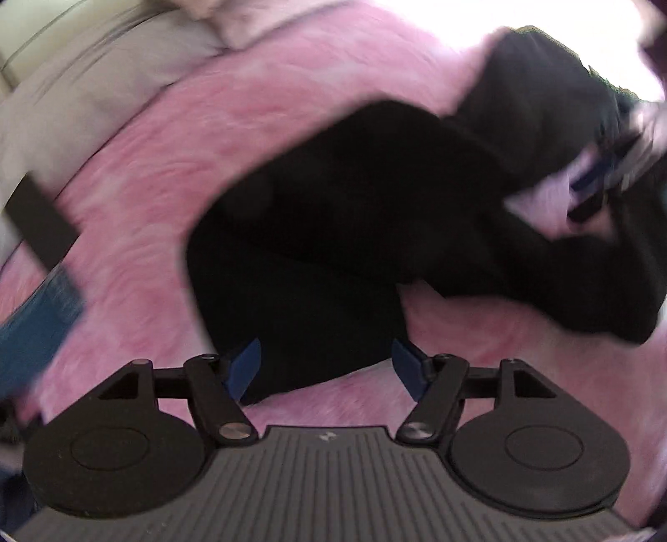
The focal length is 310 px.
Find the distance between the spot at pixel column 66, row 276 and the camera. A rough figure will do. 267 mm.
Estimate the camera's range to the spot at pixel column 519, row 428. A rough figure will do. 56 mm.
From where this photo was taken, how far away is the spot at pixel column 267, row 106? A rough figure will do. 350 mm.
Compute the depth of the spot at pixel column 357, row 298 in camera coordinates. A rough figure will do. 222 mm.
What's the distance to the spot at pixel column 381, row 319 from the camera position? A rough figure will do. 219 mm.
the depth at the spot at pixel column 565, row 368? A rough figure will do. 195 mm.
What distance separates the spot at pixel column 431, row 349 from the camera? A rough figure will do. 218 mm.
